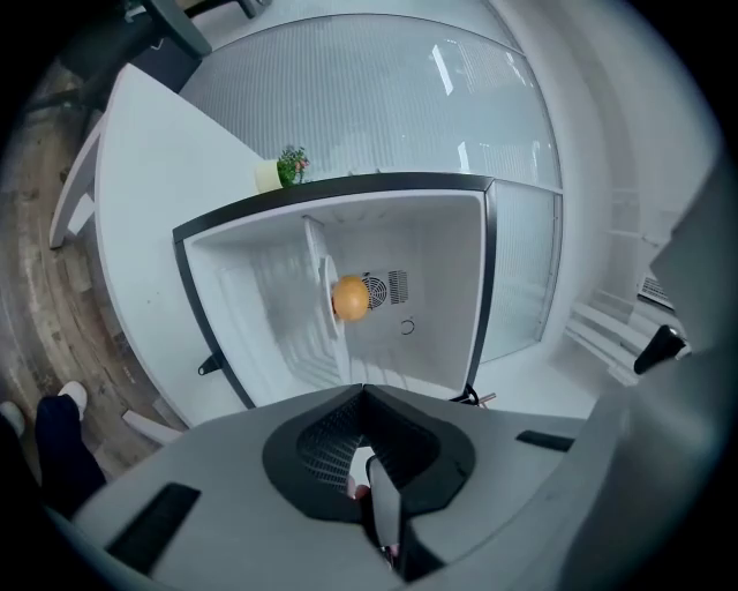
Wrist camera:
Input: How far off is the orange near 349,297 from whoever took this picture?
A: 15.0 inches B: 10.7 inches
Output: B
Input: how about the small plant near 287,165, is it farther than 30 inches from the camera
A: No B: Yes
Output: A
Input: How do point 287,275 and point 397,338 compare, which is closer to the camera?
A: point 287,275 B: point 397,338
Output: A
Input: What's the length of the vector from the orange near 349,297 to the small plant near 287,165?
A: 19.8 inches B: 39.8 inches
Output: A
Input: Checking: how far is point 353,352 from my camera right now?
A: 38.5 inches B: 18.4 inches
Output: B
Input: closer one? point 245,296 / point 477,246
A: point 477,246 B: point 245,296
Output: A
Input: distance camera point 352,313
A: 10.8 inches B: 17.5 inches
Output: A
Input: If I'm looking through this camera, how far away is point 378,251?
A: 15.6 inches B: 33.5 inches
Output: A
